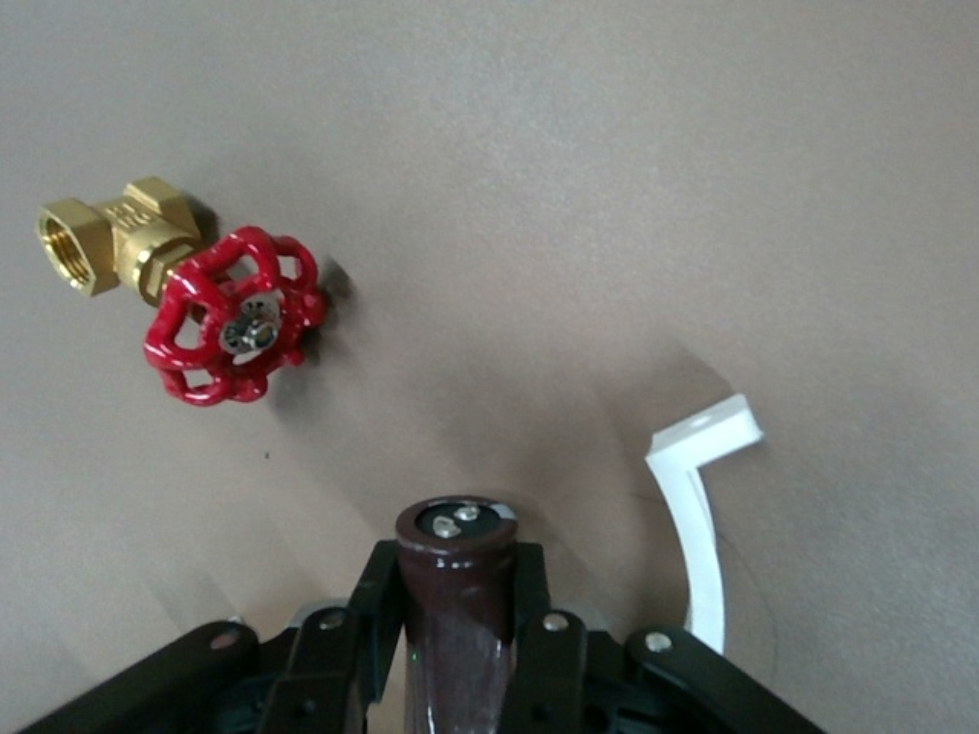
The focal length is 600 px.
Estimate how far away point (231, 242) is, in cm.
14.3
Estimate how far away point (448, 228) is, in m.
0.17
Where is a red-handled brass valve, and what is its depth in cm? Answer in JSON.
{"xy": [247, 317], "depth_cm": 15.1}
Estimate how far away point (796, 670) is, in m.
0.16
